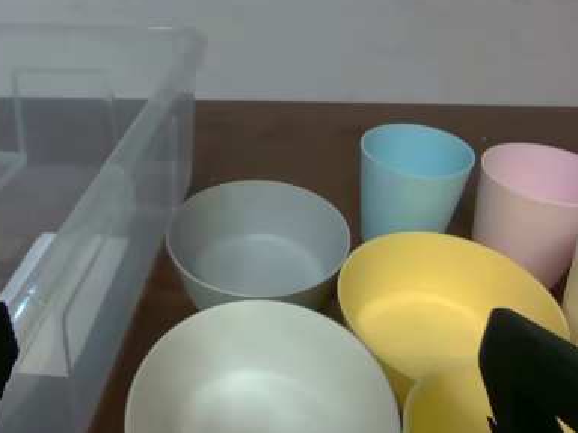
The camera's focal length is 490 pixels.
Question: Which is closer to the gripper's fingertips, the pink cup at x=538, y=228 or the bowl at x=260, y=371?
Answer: The bowl, it's closer.

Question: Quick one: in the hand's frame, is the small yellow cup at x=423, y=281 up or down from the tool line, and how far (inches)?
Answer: You'd move 5.4 inches down.

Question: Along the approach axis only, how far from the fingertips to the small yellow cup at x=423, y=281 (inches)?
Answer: Close to 7.8 inches.

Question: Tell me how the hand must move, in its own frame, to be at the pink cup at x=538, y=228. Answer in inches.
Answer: It's 7.2 inches right, 3.5 inches down and 7.3 inches forward.

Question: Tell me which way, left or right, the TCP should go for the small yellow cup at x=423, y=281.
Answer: Right, no doubt.

